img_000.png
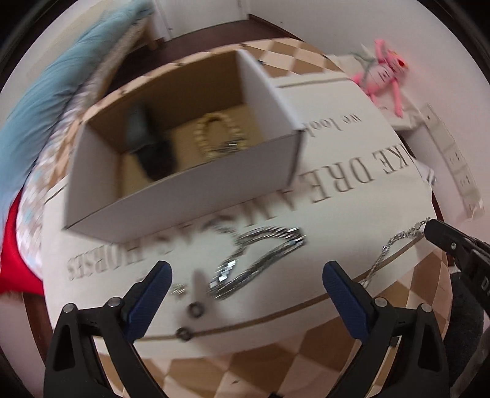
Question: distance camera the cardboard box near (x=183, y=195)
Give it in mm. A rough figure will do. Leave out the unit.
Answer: 113

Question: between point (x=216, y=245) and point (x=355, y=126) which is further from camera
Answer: point (x=355, y=126)

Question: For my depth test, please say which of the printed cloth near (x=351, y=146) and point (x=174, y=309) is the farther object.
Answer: printed cloth near (x=351, y=146)

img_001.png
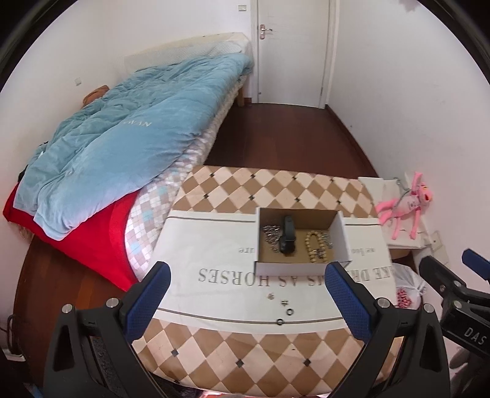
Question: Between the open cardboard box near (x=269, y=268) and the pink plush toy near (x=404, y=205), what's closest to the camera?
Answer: open cardboard box

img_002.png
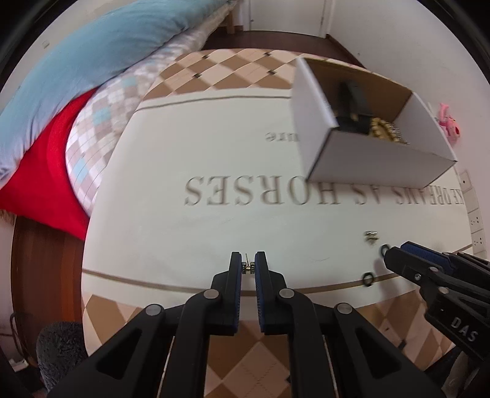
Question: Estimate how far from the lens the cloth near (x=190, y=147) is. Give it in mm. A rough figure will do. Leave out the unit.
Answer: 187

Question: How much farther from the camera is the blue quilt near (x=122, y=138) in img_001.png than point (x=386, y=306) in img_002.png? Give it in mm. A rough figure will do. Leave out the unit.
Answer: 283

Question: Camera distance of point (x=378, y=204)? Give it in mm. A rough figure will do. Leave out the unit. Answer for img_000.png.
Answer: 142

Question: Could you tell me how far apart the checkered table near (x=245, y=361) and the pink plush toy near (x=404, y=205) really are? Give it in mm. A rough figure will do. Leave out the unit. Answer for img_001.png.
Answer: 935

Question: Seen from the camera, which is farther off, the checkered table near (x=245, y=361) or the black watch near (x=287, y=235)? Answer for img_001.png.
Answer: black watch

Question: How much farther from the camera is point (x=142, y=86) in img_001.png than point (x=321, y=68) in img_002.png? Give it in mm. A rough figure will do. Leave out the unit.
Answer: 995

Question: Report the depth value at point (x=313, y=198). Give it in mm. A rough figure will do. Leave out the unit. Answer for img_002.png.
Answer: 162

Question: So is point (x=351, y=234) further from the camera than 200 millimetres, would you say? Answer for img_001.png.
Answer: yes

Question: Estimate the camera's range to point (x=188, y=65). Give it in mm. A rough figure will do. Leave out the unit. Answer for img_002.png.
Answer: 263

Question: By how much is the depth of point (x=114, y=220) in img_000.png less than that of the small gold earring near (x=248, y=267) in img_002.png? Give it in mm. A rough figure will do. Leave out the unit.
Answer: 30

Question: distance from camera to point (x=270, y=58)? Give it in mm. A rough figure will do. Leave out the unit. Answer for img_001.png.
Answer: 1607

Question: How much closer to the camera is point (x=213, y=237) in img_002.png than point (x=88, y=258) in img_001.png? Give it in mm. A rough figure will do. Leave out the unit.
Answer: 299

